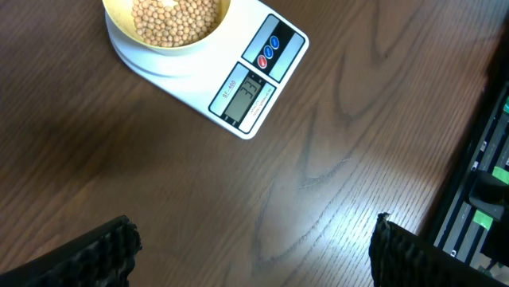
1. What is the Euclidean distance from the gripper fingertips to the scale seen at 227,79?
Options: 49.0 centimeters | 11.0 centimeters | 23.2 centimeters | 5.2 centimeters
23.2 centimeters
2. What is the Euclidean distance from the gripper fingertips to the bowl seen at 126,18?
Options: 12.2 centimeters | 26.0 centimeters
26.0 centimeters
